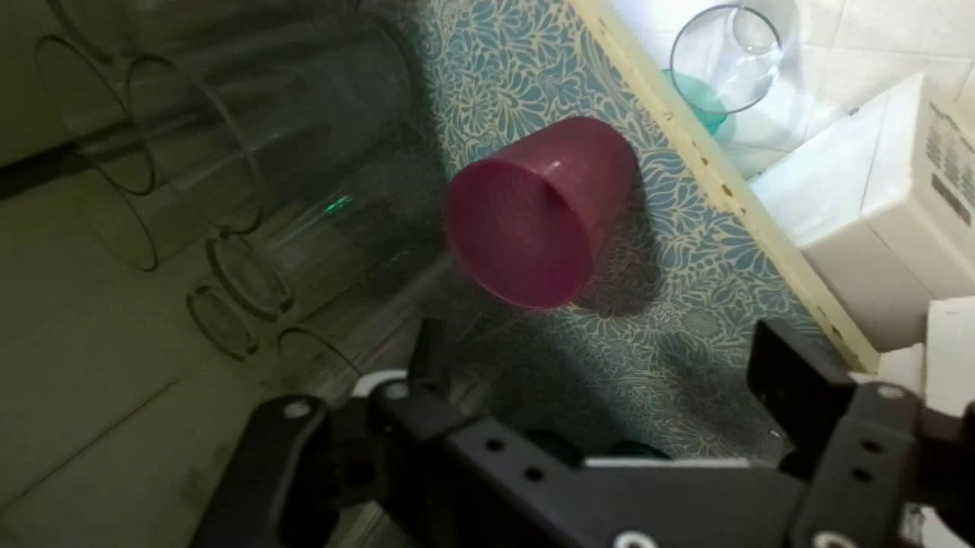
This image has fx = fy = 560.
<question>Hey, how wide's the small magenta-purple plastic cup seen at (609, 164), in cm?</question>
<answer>Just about 7 cm.</answer>
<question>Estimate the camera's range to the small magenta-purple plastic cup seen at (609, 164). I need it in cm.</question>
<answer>Roughly 26 cm.</answer>
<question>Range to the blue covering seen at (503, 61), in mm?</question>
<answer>Depth: 302 mm.</answer>
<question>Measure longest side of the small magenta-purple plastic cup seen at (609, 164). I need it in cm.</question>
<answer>My estimate is 10 cm.</answer>
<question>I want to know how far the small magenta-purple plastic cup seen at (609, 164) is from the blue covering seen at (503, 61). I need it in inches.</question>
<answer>Estimated: 4 in.</answer>
